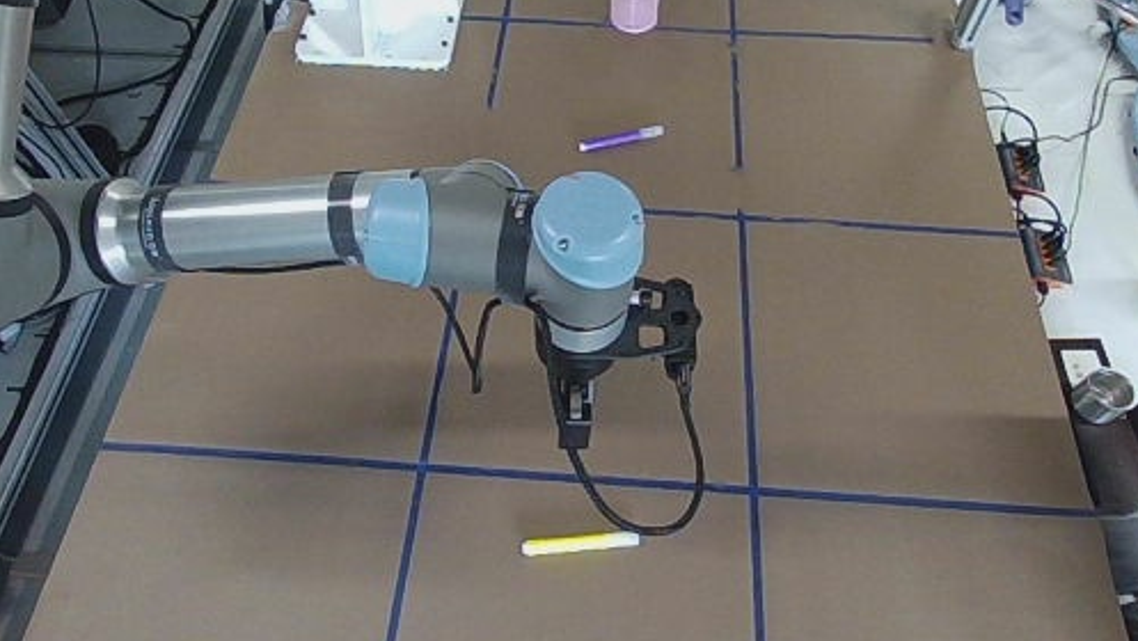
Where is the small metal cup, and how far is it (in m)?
(1102, 397), 1.087 m
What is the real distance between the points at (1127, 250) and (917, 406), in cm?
54.5
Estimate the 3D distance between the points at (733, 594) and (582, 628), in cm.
17.2
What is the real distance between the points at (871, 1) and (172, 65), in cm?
193.8
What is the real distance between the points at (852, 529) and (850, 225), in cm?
44.1
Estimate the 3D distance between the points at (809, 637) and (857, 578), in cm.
8.9
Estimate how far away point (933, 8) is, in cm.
150.3
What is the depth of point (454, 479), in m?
1.015
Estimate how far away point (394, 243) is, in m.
0.578
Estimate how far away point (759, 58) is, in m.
1.437
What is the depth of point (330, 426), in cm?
105.5
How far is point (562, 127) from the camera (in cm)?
134.3
